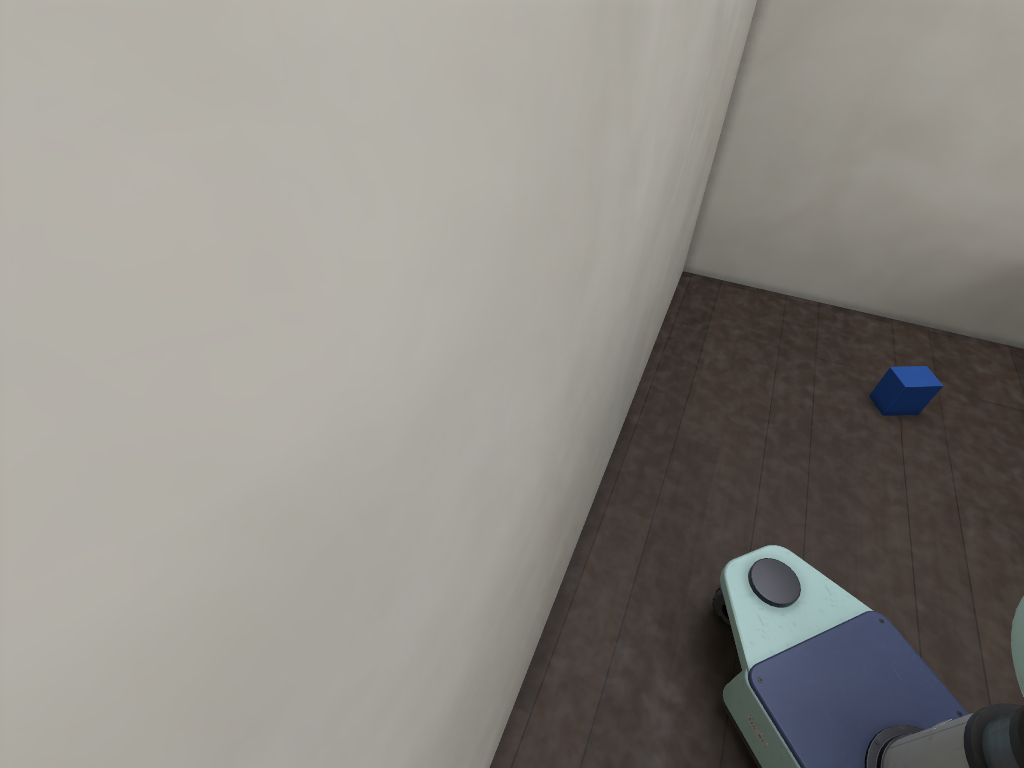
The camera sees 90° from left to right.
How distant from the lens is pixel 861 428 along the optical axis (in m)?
1.654

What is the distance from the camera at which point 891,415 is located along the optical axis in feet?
5.536

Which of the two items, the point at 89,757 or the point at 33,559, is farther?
the point at 89,757

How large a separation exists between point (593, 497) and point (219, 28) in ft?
4.672

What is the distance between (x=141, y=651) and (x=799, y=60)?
82.67 inches

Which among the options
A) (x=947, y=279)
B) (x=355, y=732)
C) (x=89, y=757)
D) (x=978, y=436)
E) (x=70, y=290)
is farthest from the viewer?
(x=947, y=279)

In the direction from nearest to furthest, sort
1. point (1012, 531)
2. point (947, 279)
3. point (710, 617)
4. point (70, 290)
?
point (70, 290) → point (710, 617) → point (1012, 531) → point (947, 279)

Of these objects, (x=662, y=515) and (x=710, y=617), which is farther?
(x=662, y=515)

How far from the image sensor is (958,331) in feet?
6.436

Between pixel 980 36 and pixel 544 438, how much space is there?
183.5cm

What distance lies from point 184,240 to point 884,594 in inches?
64.75

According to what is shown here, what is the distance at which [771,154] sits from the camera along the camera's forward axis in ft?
5.992

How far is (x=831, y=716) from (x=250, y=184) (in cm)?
118.5

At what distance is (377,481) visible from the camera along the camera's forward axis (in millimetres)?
245

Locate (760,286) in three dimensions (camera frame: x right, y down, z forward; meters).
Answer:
(1.052, -0.413, 2.170)

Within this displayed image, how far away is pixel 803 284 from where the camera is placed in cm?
208.9

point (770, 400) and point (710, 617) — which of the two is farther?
point (770, 400)

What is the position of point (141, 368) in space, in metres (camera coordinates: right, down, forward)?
(-0.087, -0.004, 0.121)

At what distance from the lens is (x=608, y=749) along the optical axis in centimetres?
107.2

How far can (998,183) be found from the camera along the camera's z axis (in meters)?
1.619

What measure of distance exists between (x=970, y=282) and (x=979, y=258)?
0.096 metres

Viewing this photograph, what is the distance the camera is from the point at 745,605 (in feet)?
3.420

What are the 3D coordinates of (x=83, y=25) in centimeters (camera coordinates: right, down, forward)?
(-7.7, -6.4, 9.2)
